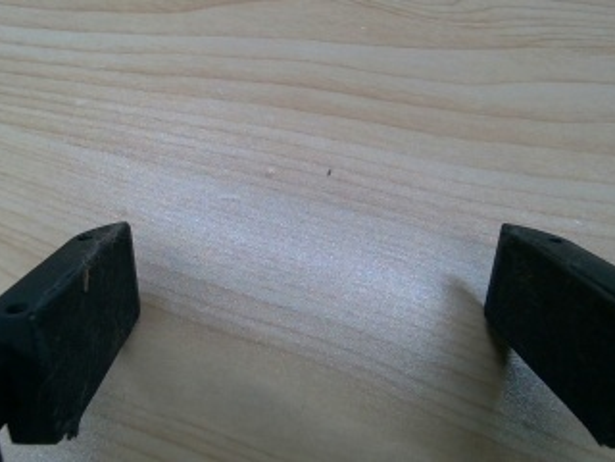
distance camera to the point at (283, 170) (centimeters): 11.7
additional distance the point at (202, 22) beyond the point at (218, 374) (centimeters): 5.2
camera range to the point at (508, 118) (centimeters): 13.1
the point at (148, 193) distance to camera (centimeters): 11.1
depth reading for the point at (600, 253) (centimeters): 11.2
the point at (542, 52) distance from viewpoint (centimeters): 14.5
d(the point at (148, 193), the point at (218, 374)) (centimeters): 5.2
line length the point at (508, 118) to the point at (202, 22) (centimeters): 10.6
